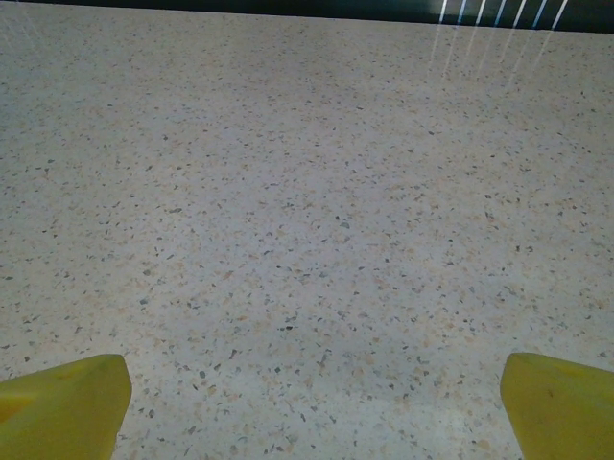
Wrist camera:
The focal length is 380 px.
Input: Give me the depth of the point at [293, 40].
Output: The distance between the camera and the point at [293, 40] comes out to 0.361 meters.
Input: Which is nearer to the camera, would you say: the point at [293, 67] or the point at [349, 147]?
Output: Between the point at [349, 147] and the point at [293, 67], the nearer to the camera turns out to be the point at [349, 147].
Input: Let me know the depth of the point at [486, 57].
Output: The distance from the camera to the point at [486, 57] is 0.335 meters.
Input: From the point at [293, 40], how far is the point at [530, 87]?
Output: The actual distance between the point at [293, 40] and the point at [530, 87] is close to 0.215 meters.
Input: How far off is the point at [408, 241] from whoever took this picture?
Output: From the viewpoint of this photo, the point at [408, 241] is 0.208 meters away.
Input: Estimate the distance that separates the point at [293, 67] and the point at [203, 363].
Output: The 3D distance between the point at [293, 67] and the point at [203, 363] comes to 0.263 meters.
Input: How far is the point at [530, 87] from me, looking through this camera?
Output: The point at [530, 87] lies at roughly 0.303 meters from the camera.
